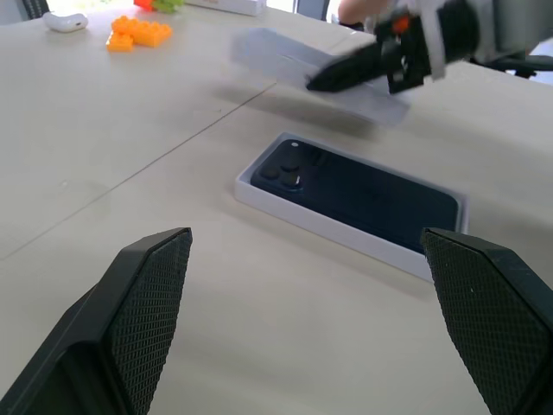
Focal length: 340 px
- From where this photo was taken, how far away is the white box at (259, 191), in cm?
- 26.0 cm
- How far off is the point at (352, 157) from the white box at (259, 191), in cm?
- 10.5 cm
- Compute the depth of the point at (409, 13) in camera coordinates. Answer in cm.
- 27.3 cm
- Estimate the camera's range to the point at (492, 365). Answer in cm.
- 6.9 cm
- For this image, is the point at (352, 157) less than 50 cm away from the camera? (yes/no)
- yes
- How far does the point at (396, 250) sit from the point at (95, 172), in cm?
- 24.3 cm
- Need depth of the point at (365, 252) from the camera. Answer in cm.
- 24.8 cm
- does the point at (95, 172) exceed 70 cm in distance from the camera
(yes/no)
- no
